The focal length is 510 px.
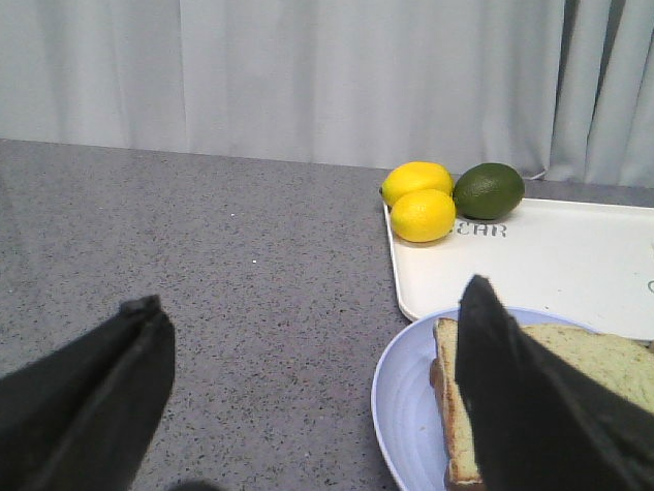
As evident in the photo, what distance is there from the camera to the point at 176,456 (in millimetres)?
316

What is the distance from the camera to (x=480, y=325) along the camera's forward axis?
10.1 cm

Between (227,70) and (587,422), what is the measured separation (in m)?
0.683

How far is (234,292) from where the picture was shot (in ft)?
1.518

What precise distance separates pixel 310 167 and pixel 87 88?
1.078ft

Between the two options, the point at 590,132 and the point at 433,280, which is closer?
the point at 433,280

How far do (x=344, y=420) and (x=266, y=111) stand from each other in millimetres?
484

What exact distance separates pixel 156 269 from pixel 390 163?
0.397m

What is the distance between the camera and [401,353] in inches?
14.69

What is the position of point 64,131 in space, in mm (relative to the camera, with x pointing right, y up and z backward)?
(-383, 166, -738)

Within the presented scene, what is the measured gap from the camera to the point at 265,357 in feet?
1.289

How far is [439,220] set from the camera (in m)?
0.531

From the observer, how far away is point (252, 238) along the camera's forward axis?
0.548 metres

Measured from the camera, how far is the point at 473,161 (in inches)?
29.43

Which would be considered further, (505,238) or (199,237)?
(505,238)

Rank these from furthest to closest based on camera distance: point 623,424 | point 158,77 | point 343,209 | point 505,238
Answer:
point 158,77
point 343,209
point 505,238
point 623,424

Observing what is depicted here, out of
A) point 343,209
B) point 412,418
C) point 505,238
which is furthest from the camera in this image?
point 343,209

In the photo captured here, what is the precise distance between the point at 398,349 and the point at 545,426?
0.970ft

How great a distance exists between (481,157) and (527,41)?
166mm

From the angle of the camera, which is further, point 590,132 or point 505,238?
point 590,132

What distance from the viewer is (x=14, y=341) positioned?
392 mm

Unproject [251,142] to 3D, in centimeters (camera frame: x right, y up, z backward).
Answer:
(-11.0, 15.1, -73.4)

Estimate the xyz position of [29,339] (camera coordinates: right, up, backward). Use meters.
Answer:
(-0.228, -0.072, -0.395)
